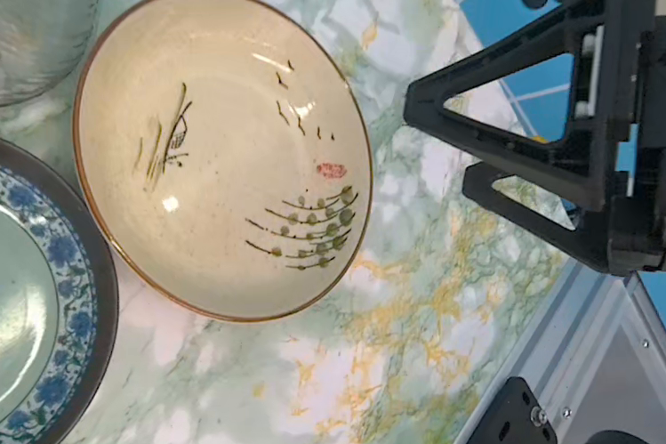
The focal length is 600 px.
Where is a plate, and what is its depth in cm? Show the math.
Position in the image: (220, 128)
Edges: (106, 233), (340, 76)
Apparent span = √((340 - 106)² + (233 - 76)²) = 282 px
Actual span ≈ 16.8 cm
Depth = focal length · actual span / apparent span = 600 · 16.8 / 282 = 35.7 cm
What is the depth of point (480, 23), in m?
0.586
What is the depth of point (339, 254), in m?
0.364
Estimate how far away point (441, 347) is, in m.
0.438
